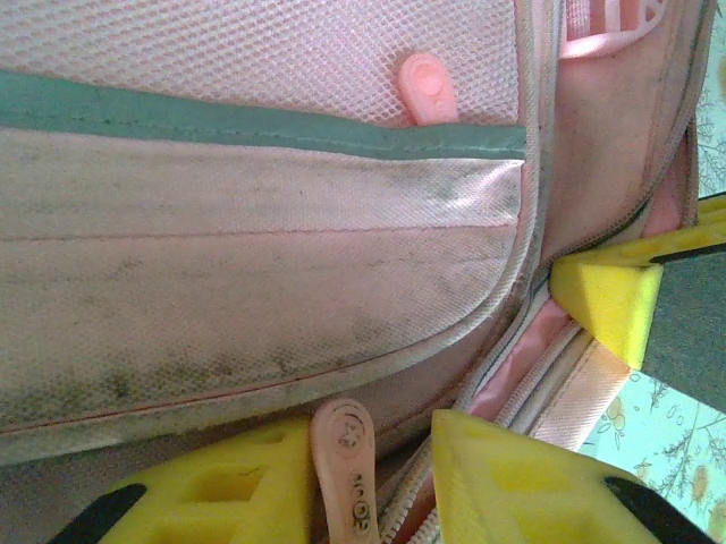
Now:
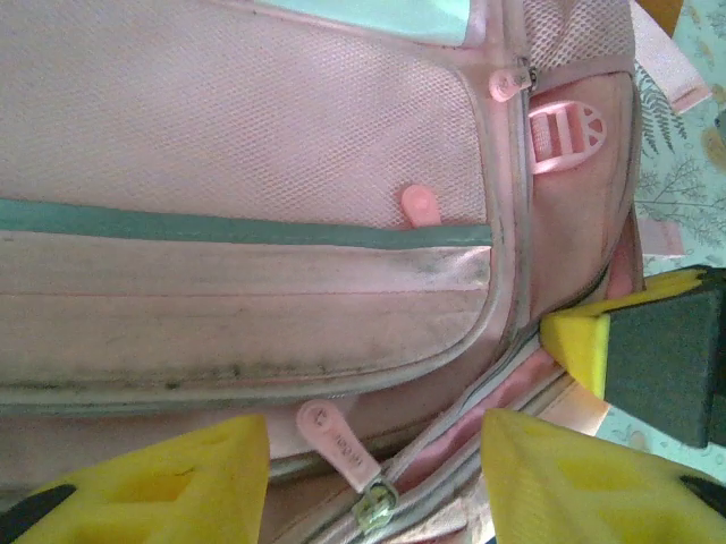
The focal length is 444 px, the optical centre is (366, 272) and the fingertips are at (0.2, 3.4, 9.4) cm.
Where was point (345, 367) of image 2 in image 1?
[318, 360]
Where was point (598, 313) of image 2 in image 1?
[645, 262]
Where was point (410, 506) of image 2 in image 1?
out of view
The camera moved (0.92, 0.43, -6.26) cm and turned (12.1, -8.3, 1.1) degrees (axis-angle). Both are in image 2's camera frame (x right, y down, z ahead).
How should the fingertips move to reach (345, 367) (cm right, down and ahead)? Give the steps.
Same point in image 1: (318, 360)
Lens distortion: small
With the camera's turn undone = (318, 360) rotated by (-12.1, 8.3, -1.1) degrees = (384, 463)
Disparity in y = 463 - 367 = 96 px
Pixels from centre = 463 - 272 = 191 px
Depth = (focal length * move down - pixels from centre * move ahead) / disparity = (444 * 0.43 - 191 * (-6.26)) / 96 = (190.92 - (-1195.66)) / 96 = 1386.58 / 96 = 14.4 cm
Right of the camera = (x - centre x) * depth / focal length = (345 - 366) * 14.4 / 444 = -0.7 cm
Down from the camera = (y - centre y) * depth / focal length = (367 - 272) * 14.4 / 444 = 3.1 cm
Offset = (right, down, depth) - fingertips = (-0.7, 3.1, 14.4) - (0.2, 3.4, 9.4) = (-0.9, -0.3, 5.0) cm
Between the fingers? no
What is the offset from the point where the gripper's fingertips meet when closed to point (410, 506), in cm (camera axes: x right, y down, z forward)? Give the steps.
Same point in image 1: out of view, so can't triangulate
Depth by eye: about 13.6 cm
Right of the camera = (x - centre x) * depth / focal length = (410 - 366) * 13.6 / 444 = 1.3 cm
Down from the camera = (y - centre y) * depth / focal length = (506 - 272) * 13.6 / 444 = 7.2 cm
Offset = (right, down, depth) - fingertips = (1.3, 7.2, 13.6) - (0.2, 3.4, 9.4) = (1.1, 3.8, 4.2) cm
Between the fingers? no
